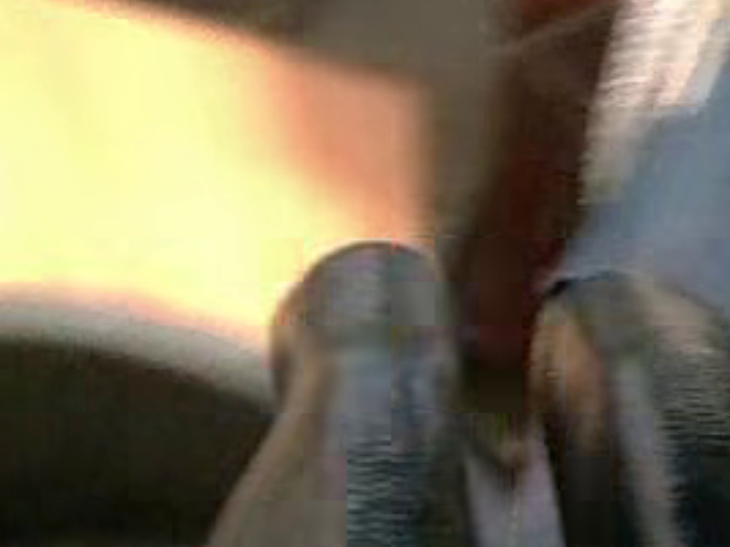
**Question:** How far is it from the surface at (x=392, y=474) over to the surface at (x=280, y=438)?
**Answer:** 12 millimetres

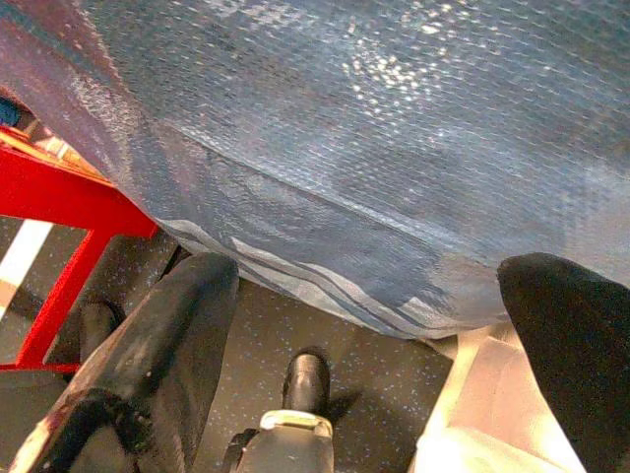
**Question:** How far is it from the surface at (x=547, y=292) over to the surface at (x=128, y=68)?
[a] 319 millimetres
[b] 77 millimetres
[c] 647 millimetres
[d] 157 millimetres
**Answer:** d

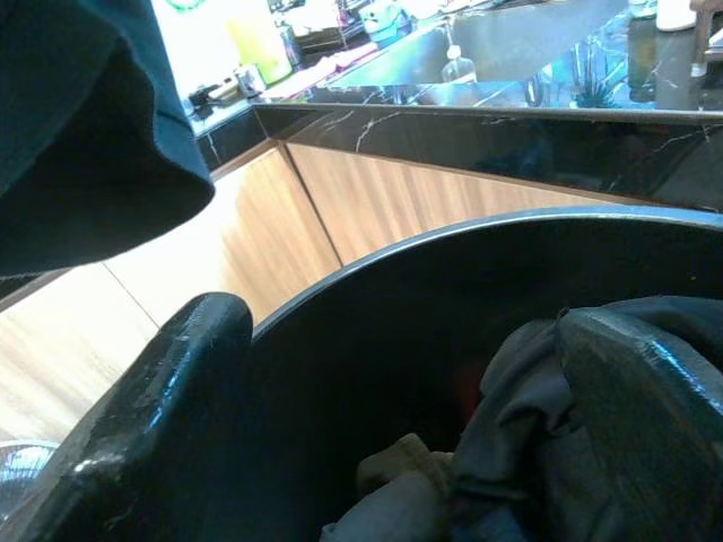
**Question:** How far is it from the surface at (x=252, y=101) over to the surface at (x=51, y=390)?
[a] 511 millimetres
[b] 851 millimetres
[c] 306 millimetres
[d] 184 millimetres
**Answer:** b

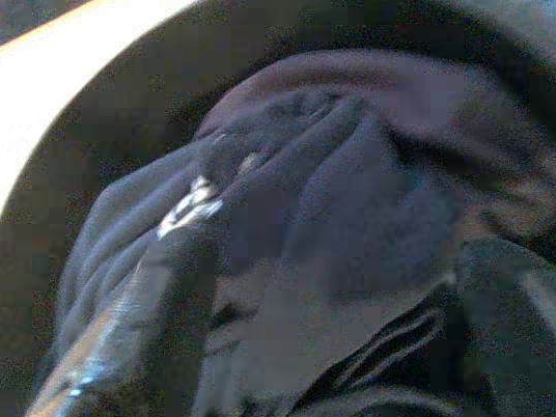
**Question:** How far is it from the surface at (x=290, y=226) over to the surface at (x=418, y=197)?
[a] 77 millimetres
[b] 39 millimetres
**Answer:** b

